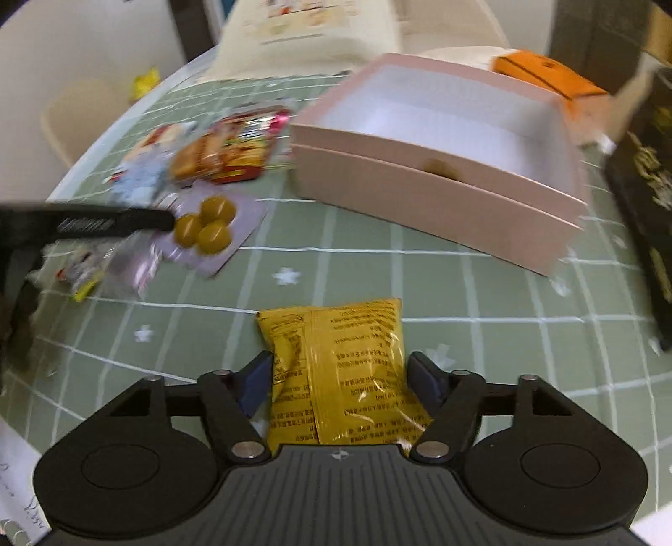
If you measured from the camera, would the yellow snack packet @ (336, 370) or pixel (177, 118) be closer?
yellow snack packet @ (336, 370)
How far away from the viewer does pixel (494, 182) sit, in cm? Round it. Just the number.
15
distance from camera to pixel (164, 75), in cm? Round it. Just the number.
194
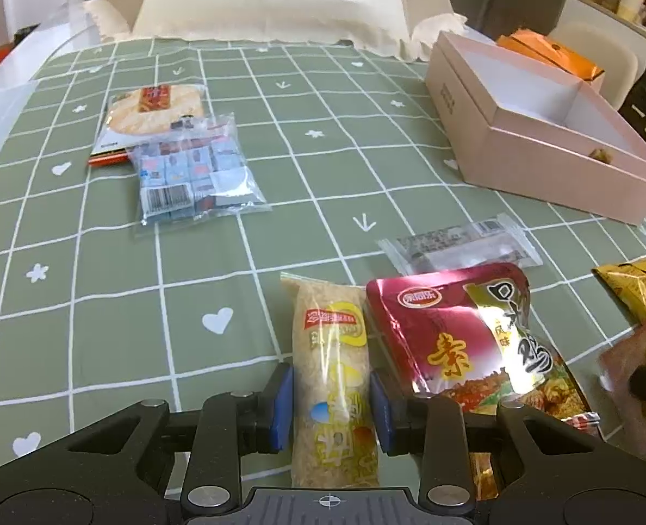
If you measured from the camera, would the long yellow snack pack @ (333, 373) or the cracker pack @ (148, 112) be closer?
long yellow snack pack
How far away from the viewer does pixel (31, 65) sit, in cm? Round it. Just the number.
38
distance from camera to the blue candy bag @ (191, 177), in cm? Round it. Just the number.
22
